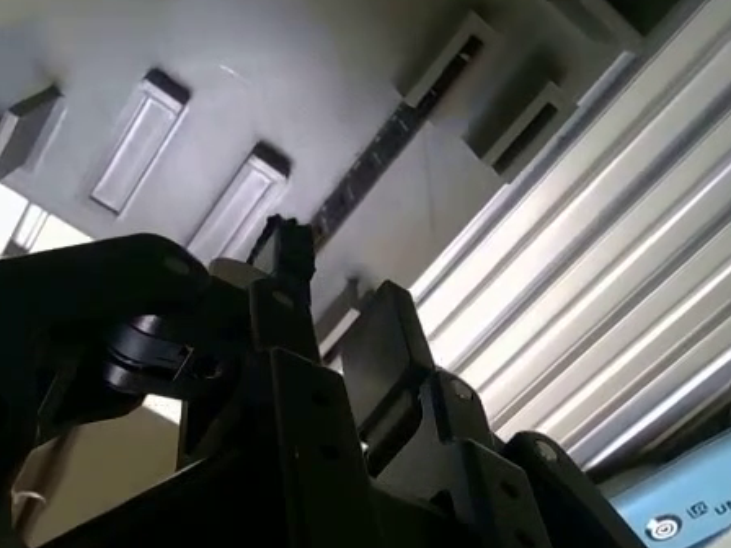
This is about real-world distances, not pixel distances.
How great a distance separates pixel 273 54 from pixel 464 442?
181 mm

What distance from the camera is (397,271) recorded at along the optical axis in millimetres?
281

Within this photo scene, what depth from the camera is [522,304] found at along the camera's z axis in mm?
302

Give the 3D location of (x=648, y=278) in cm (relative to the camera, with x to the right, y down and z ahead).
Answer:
(12.6, 0.2, 30.1)

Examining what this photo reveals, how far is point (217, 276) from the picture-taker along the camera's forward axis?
0.117 metres

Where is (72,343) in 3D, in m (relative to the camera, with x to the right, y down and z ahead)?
(-0.041, 0.010, 0.086)

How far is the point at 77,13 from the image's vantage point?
0.227 meters

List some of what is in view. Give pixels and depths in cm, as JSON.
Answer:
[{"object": "ram", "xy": [381, 167], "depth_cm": 25.8}]

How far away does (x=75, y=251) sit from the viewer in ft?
0.303

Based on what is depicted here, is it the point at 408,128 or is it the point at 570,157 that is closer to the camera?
the point at 408,128

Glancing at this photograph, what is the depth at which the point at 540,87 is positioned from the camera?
0.251 m

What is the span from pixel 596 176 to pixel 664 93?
39mm

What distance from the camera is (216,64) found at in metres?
0.238

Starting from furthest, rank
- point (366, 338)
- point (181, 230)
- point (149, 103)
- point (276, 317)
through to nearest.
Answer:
point (181, 230) → point (149, 103) → point (366, 338) → point (276, 317)

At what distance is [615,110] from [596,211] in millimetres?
42

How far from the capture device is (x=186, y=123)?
246 mm

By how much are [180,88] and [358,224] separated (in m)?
0.087
